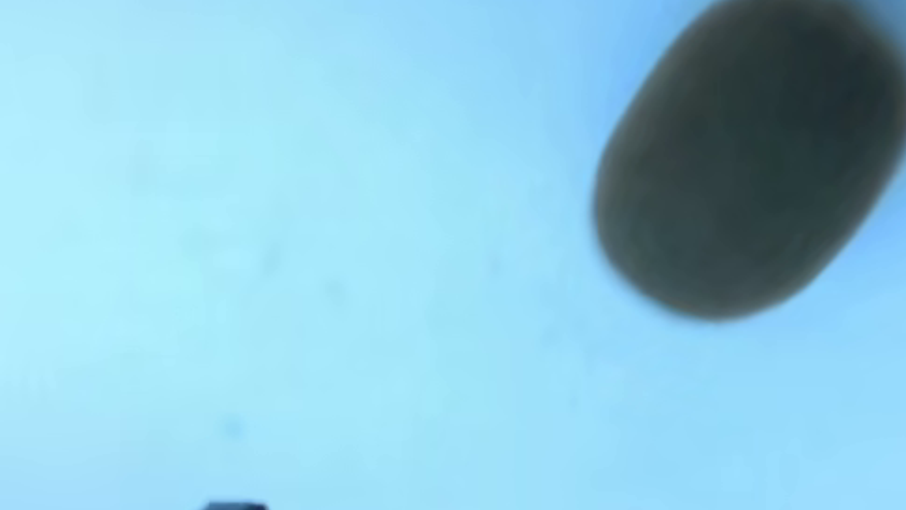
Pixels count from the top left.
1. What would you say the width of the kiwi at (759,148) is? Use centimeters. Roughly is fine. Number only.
5
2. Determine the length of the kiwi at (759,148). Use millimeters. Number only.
79
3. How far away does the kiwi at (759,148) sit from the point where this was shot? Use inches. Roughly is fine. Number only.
9
